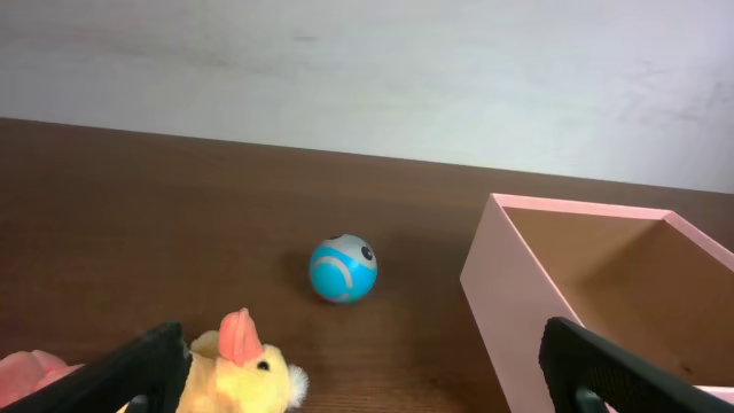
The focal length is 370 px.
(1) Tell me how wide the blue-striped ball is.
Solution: 0.055 m
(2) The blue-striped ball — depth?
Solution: 0.298 m
